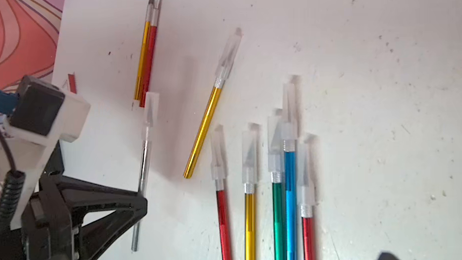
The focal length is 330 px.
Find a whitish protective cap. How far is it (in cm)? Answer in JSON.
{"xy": [226, 61], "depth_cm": 31.9}
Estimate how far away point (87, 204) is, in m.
0.267
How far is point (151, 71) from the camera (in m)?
0.417
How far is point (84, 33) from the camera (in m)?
0.585
